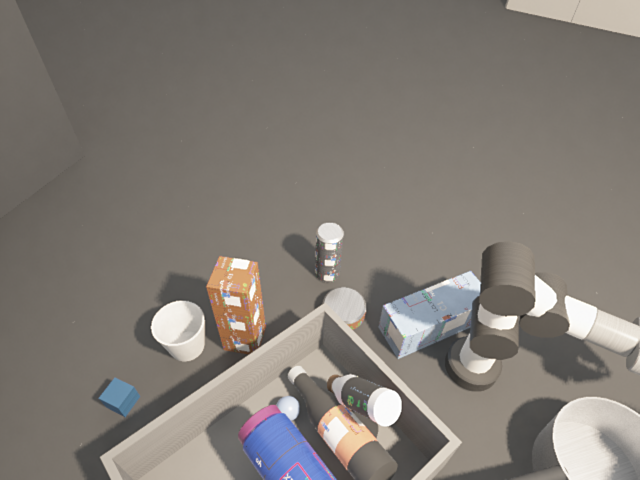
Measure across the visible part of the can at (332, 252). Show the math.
True size ≈ 4.9 cm
Edges: (316, 252), (341, 253)
Size in the image = √((341 − 316)² + (253 − 252)²) = 25 px
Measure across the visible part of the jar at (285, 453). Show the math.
True size ≈ 7.3 cm
Edges: (260, 473), (304, 439)
Size in the image = √((304 − 260)² + (473 − 439)²) = 56 px
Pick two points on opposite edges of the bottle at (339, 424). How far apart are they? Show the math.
True size ≈ 5.6 cm
Edges: (324, 438), (353, 413)
Size in the image = √((353 − 324)² + (438 − 413)²) = 38 px
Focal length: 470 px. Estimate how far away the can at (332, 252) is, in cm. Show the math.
Depth = focal length × true size / size in the image = 470 × 4.9 / 25 = 92.1 cm
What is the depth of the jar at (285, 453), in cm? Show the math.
Depth = focal length × true size / size in the image = 470 × 7.3 / 56 = 61.3 cm
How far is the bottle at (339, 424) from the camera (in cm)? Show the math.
Depth = focal length × true size / size in the image = 470 × 5.6 / 38 = 69.3 cm
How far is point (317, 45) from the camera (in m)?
1.668
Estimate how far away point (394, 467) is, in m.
0.671
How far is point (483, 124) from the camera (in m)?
1.374
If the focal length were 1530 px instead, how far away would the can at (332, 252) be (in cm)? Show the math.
Depth = focal length × true size / size in the image = 1530 × 4.9 / 25 = 299.9 cm
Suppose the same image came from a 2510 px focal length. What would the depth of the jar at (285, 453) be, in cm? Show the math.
Depth = focal length × true size / size in the image = 2510 × 7.3 / 56 = 327.2 cm
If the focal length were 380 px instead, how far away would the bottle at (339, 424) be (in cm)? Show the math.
Depth = focal length × true size / size in the image = 380 × 5.6 / 38 = 56.0 cm
